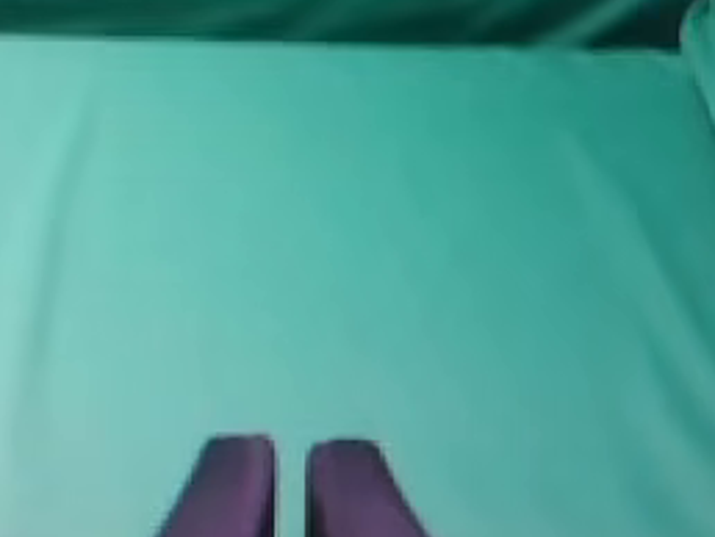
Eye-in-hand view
1. Given pixel (x=544, y=438) and pixel (x=655, y=95), return the one farther from the camera.
pixel (x=655, y=95)
2. Pixel (x=539, y=297) is how far from pixel (x=544, y=438) (m)? Number only.
0.079
3. What's the camera depth reading for pixel (x=9, y=250) (m)? Number only.
0.567
4. How distant is pixel (x=444, y=458) from pixel (x=29, y=231) (m)? Number only.
0.208
5. How far off is pixel (x=539, y=297) from whoever took this picture (m)? Number only.
0.558
6. What's the camera's distance to pixel (x=444, y=458) (m)? Number only.
0.486
